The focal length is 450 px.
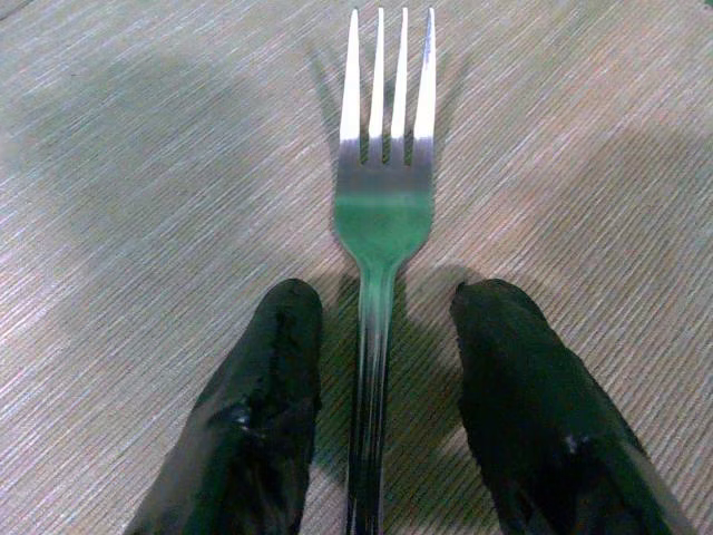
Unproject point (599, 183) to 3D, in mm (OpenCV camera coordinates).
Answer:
(64, -21, 119)

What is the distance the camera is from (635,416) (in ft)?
0.314

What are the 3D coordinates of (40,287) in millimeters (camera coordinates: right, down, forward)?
(-79, 6, 113)

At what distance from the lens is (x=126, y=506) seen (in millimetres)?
93

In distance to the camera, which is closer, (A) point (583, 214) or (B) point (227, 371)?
(B) point (227, 371)

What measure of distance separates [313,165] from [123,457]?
82 millimetres

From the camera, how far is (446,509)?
3.41 inches

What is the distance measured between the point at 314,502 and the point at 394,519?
0.052ft

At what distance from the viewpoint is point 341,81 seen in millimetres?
135

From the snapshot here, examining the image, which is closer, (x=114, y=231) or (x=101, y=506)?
(x=101, y=506)

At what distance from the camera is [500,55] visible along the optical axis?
0.137 meters

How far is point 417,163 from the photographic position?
114mm

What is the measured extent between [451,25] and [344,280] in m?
0.091

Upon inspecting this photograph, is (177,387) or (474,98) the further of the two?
(474,98)

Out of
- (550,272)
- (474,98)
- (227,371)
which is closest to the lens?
(227,371)

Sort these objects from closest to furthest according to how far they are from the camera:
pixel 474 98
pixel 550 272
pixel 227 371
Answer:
1. pixel 227 371
2. pixel 550 272
3. pixel 474 98

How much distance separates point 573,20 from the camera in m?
0.141

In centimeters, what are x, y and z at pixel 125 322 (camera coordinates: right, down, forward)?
(-5.5, 1.4, 10.8)

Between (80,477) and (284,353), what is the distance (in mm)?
52

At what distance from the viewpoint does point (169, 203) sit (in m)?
0.120

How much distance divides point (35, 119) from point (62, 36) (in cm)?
3.4

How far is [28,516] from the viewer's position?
9.2 cm

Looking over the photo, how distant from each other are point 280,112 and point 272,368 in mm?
79
